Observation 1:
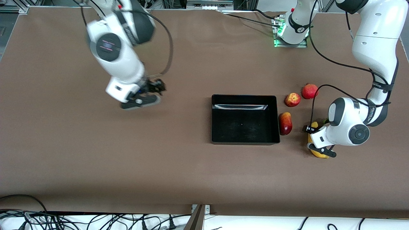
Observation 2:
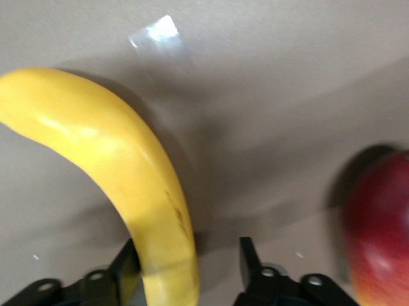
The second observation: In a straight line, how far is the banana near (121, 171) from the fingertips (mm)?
78 mm

